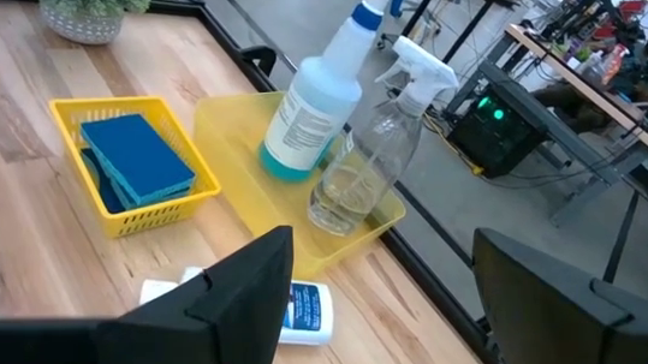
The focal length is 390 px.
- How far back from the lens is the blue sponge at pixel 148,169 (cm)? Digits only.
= 38.9
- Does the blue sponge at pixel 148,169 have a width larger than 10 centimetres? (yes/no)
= no
